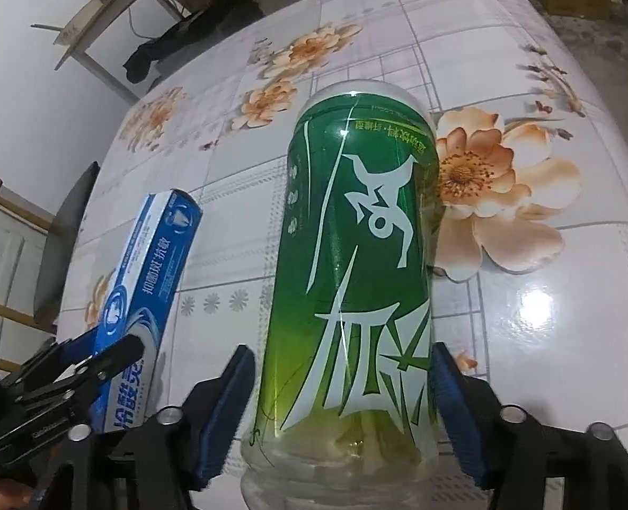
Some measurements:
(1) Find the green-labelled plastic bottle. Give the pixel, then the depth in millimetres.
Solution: (x=355, y=267), 102 mm
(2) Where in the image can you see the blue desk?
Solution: Not found.
